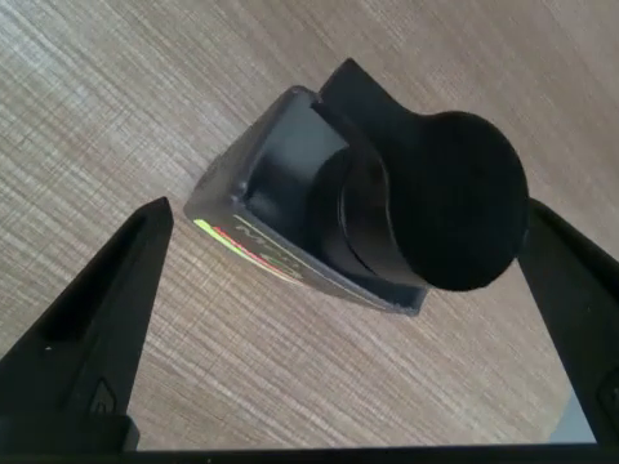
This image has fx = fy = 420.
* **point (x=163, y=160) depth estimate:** 17.2cm.
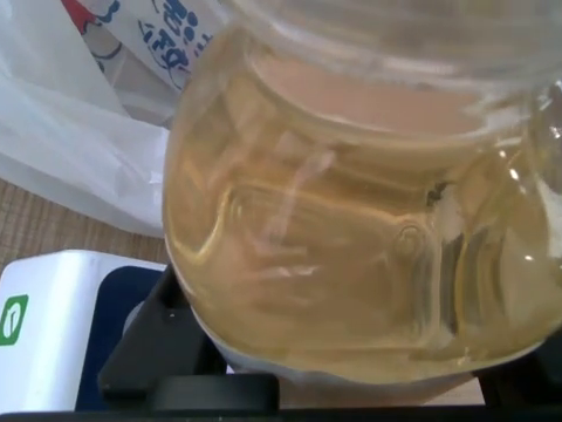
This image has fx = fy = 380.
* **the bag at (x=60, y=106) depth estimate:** 12.5cm.
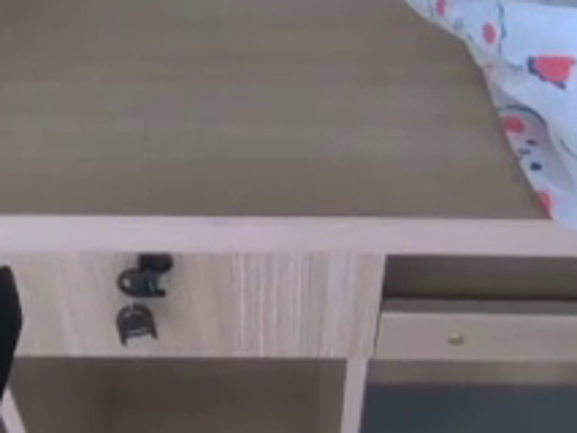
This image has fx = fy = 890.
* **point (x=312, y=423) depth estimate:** 103.0cm.
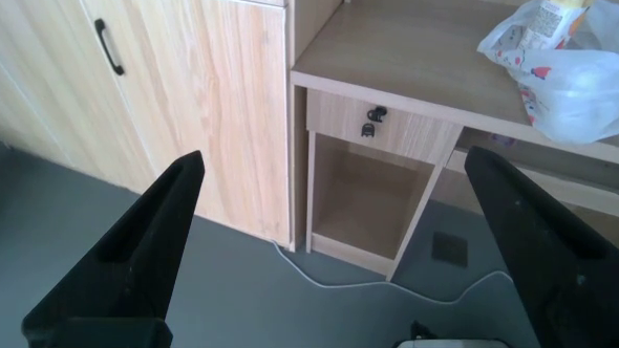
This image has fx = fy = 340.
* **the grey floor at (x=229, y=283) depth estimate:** 102.3cm.
